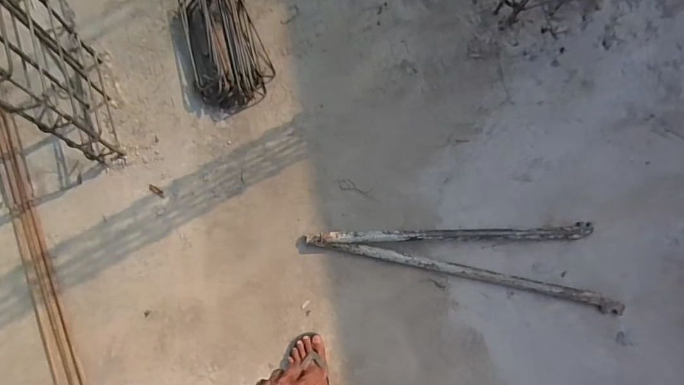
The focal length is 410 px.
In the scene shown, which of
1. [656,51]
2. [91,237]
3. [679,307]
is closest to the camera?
[91,237]

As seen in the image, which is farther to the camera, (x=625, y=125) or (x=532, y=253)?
(x=625, y=125)

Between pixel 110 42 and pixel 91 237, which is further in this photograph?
pixel 110 42

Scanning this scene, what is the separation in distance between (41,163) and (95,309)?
0.496 m

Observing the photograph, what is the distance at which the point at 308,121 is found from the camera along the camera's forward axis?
1265mm

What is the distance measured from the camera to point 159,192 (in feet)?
3.851

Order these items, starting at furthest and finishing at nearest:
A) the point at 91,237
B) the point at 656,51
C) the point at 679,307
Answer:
the point at 656,51
the point at 679,307
the point at 91,237

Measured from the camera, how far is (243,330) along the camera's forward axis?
111.7 centimetres

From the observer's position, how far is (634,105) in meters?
1.370

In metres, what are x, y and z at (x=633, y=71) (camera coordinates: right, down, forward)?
(0.899, -0.377, 1.399)

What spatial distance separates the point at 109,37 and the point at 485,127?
4.049ft

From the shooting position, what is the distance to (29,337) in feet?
3.504

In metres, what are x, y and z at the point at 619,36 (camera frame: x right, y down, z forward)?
(0.868, -0.492, 1.414)

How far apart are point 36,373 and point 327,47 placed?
1.316m

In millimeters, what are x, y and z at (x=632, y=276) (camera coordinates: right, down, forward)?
(804, 237, 1242)

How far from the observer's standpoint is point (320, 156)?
125.3 cm

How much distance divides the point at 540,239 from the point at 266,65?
3.143ft

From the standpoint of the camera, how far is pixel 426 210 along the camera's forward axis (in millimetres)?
1231

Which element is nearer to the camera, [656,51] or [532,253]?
[532,253]

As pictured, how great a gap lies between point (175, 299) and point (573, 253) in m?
1.133

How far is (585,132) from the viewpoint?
1339 mm

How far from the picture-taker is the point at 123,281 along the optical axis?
1106 mm
